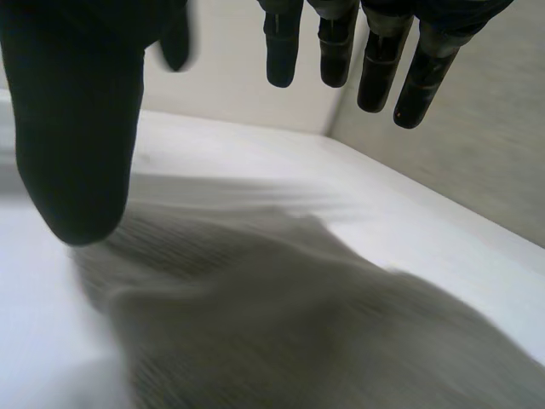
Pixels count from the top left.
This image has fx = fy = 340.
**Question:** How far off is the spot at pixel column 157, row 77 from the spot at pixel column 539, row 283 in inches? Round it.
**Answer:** approximately 25 inches

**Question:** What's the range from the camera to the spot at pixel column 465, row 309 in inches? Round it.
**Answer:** approximately 12 inches

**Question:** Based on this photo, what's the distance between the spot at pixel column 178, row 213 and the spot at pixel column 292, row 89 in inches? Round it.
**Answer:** approximately 22 inches

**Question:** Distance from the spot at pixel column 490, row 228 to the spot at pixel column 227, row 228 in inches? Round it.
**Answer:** approximately 19 inches

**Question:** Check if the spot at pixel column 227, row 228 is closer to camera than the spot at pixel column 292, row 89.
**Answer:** yes

